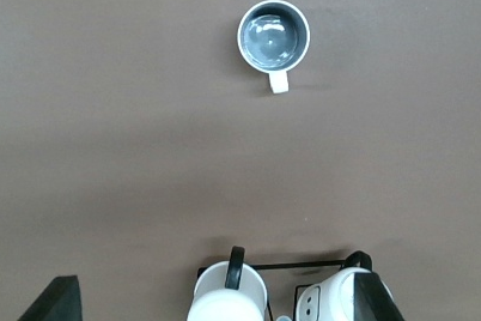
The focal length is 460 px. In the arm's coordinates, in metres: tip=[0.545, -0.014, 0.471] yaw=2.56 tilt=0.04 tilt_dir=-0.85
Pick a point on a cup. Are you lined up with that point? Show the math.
Cup: pixel (225, 320)
Spot straight below the gripper: (250, 120)
Gap right in the image ≈ -0.027 m
Gap up in the image ≈ -0.200 m
Image right, in the arm's axes = (cos(yaw), sin(yaw)) = (cos(2.56), sin(2.56)) = (-0.836, 0.549)
Image up, in the arm's axes = (-sin(yaw), cos(yaw)) = (-0.549, -0.836)
Move = gap right · image right + gap up · image up = -0.027 · (-0.836, 0.549) + (-0.200) · (-0.549, -0.836) = (0.132, 0.152) m
Goal = tip + move = (0.545, -0.014) + (0.132, 0.152) = (0.677, 0.138) m
Distance to move = √(0.132² + 0.152²) = 0.201 m
Lined up (within 0.02 m)? 0.201 ≥ 0.02, so no
